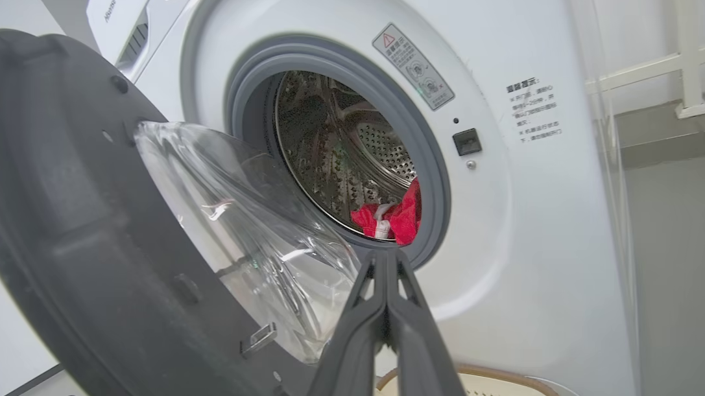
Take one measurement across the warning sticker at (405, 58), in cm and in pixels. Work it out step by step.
True size ≈ 8.2 cm
Endpoints: (381, 31), (446, 103)
Size in pixels = √((446 − 381)² + (103 − 31)²) = 97 px
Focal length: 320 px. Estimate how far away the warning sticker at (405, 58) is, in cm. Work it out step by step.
Distance from the camera = focal length × true size / size in pixels = 320 × 8.2 / 97 = 27.1 cm
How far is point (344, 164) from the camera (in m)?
0.697
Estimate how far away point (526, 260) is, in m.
0.310
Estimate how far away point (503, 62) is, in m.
0.223
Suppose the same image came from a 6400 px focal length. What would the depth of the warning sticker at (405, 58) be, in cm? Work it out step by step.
Distance from the camera = focal length × true size / size in pixels = 6400 × 8.2 / 97 = 541.0 cm
